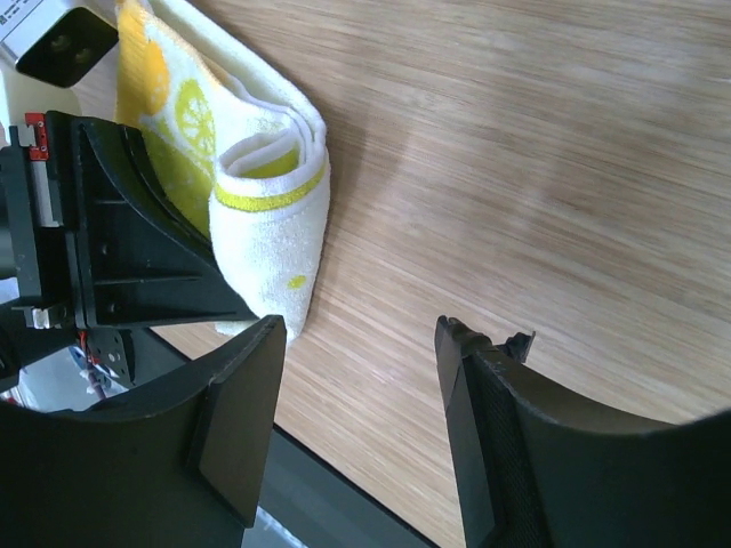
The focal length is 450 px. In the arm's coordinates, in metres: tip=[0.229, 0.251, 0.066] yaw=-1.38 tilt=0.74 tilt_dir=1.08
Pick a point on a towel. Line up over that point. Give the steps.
Towel: at (234, 137)
Spot straight below the gripper: (434, 272)
Offset right in the image ≈ -0.086 m
Offset up in the image ≈ 0.051 m
Image right, in the arm's axes = (cos(yaw), sin(yaw)) = (cos(-1.38), sin(-1.38)) = (0.190, -0.982)
Image up, in the arm's axes = (-sin(yaw), cos(yaw)) = (0.982, 0.190)
Move = offset right · image right + offset up · image up = -0.086 · (0.190, -0.982) + 0.051 · (0.982, 0.190) = (0.034, 0.094) m
Goal = tip + move = (0.229, 0.251) + (0.034, 0.094) = (0.263, 0.345) m
Distance to move = √(0.034² + 0.094²) = 0.100 m
Lined up to begin with (within 0.02 m)? 0.100 ≥ 0.02, so no
